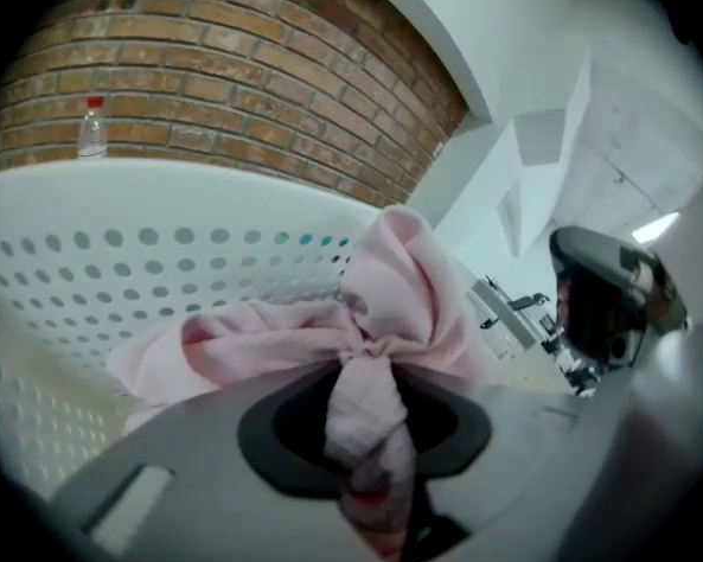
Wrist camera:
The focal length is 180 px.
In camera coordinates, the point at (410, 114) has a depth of 43.5 centimetres.
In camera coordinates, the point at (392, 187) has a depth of 64.8 centimetres.
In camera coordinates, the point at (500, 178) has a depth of 59.4 centimetres.
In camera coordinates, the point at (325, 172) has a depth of 48.9 centimetres.
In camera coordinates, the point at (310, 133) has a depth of 38.4 centimetres.
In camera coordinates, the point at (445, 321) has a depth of 11.4 centimetres.
